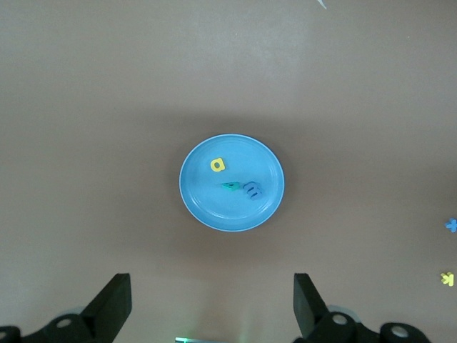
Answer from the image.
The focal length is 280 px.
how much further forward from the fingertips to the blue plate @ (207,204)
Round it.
39 centimetres

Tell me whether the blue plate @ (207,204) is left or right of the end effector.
Left

